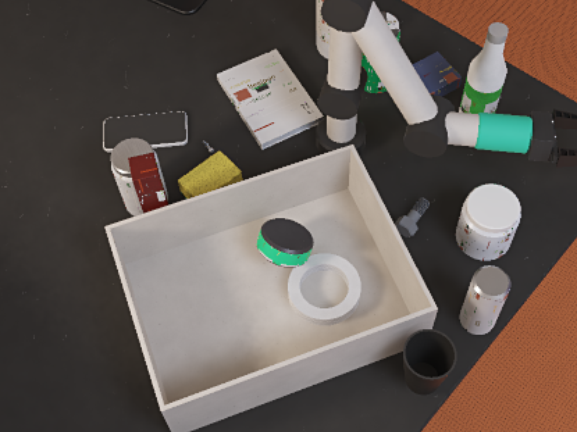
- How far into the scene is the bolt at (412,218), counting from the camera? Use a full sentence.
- The camera is separated from the bolt at (412,218) by 1.36 m.
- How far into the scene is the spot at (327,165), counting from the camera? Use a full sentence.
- The camera is separated from the spot at (327,165) by 1.34 m.
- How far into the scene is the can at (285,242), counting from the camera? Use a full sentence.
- The camera is separated from the can at (285,242) by 1.29 m.
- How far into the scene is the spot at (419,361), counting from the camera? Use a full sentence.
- The camera is separated from the spot at (419,361) by 1.26 m.
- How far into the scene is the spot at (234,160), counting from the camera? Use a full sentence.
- The camera is separated from the spot at (234,160) by 1.46 m.
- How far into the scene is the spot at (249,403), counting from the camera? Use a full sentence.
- The camera is separated from the spot at (249,403) by 1.22 m.
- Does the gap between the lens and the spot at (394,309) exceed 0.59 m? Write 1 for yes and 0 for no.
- 1
